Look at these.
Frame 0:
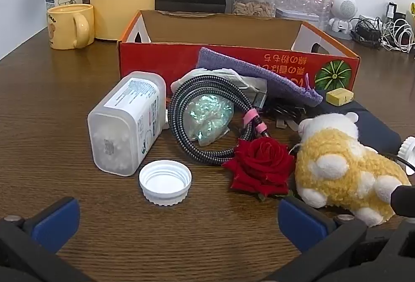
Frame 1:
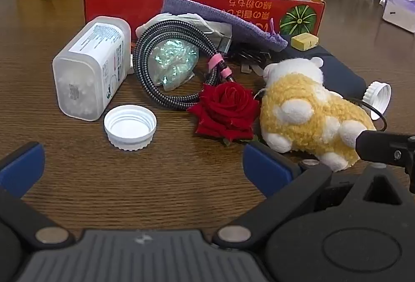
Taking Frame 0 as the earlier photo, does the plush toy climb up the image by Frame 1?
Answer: Yes.
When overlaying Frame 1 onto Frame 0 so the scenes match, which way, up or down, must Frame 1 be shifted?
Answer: Down.
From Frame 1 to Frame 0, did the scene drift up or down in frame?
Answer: Down.
